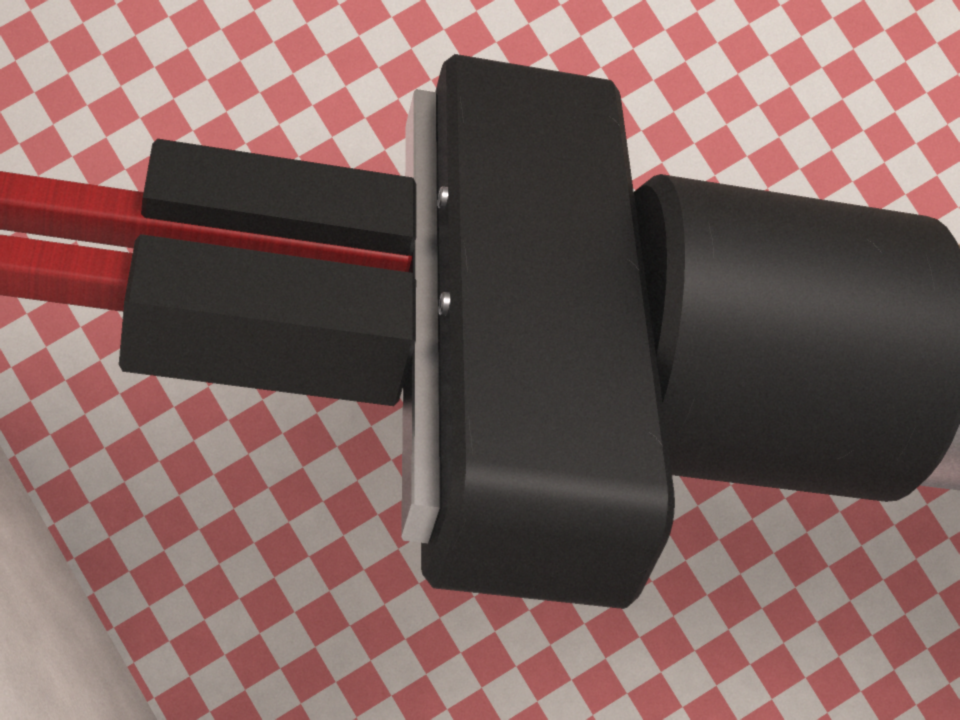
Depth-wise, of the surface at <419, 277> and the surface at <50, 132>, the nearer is the surface at <419, 277>.
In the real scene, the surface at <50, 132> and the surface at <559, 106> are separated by 19 centimeters, point to point.
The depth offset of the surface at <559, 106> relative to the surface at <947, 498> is -10 centimeters.
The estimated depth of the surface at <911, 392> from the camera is 35 centimeters.
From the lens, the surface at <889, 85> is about 51 centimeters away.
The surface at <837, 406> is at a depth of 35 centimeters.
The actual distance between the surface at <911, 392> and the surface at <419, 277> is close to 11 centimeters.
